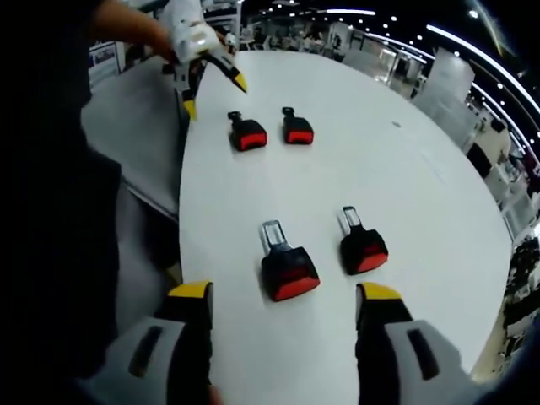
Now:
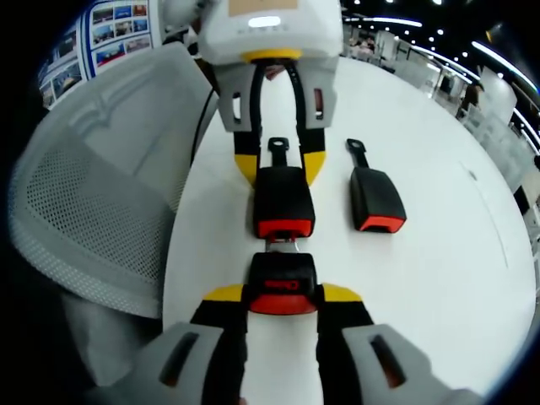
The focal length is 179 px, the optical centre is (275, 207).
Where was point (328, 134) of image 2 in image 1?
[270, 106]
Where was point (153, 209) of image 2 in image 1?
[166, 155]
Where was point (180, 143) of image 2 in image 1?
[174, 121]
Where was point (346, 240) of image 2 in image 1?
[281, 148]
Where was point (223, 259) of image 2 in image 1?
[215, 163]
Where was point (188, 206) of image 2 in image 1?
[190, 147]
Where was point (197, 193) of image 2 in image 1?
[194, 141]
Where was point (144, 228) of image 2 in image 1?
[162, 162]
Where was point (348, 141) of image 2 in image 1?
[283, 108]
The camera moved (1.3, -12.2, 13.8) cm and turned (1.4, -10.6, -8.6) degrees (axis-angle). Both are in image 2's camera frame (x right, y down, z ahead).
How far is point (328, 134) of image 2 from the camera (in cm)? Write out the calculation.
In image 1: (270, 106)
Lens distortion: too large to triangulate
Estimated depth ≈ 26.4 cm
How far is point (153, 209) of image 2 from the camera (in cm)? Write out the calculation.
In image 1: (166, 155)
Lens distortion: too large to triangulate
Estimated depth ≈ 18.4 cm
